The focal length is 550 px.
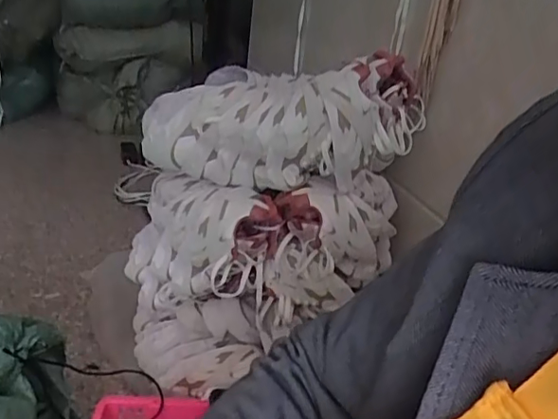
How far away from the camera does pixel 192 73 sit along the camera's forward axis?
0.935 metres

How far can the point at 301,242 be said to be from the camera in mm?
793

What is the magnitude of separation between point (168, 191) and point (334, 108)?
28.1 cm

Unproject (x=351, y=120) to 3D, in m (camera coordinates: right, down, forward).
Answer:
(0.090, -0.110, 0.688)

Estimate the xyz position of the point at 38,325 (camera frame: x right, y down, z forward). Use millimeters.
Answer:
(-336, 162, 775)

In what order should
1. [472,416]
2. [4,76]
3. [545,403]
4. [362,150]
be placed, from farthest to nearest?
1. [4,76]
2. [362,150]
3. [472,416]
4. [545,403]

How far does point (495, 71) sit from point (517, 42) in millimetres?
48

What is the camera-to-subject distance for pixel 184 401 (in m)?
0.839

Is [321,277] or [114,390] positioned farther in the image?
[114,390]

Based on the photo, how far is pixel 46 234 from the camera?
1087mm

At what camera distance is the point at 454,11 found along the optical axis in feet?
2.419

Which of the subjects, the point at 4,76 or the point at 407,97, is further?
the point at 4,76

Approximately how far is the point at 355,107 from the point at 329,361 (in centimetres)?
39.6

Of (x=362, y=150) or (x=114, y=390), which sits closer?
(x=362, y=150)

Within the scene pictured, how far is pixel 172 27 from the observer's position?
69.5 cm

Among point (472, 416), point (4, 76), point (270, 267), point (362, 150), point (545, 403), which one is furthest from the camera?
point (4, 76)

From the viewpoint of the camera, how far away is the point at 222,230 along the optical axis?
747mm

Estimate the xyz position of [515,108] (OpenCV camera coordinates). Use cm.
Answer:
(35.1, -14.9, 82.0)

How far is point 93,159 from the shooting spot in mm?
1137

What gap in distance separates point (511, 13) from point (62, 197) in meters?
0.916

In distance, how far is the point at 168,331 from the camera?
3.047 ft

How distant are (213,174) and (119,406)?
0.368 metres

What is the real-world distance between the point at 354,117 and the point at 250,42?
1.699ft
